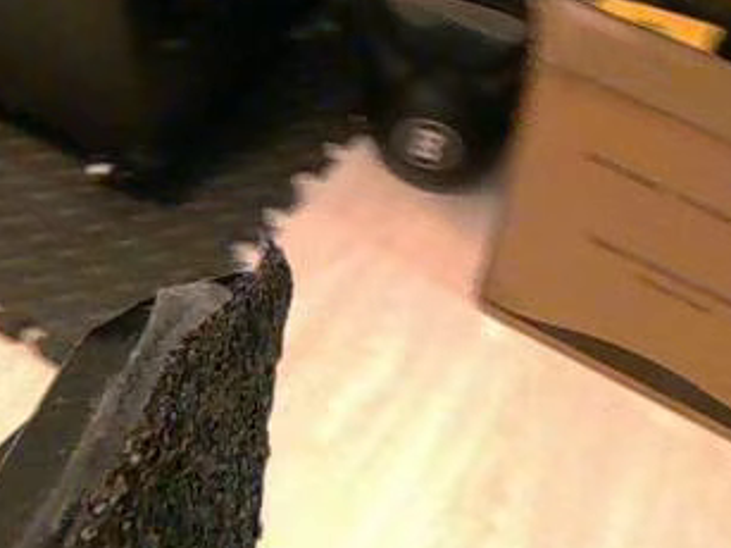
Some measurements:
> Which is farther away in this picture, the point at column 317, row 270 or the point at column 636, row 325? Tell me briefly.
The point at column 317, row 270.
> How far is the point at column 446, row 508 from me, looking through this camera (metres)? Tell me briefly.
Close to 0.819 m.
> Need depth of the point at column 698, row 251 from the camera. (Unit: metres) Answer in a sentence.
The point at column 698, row 251 sits about 0.733 m away.
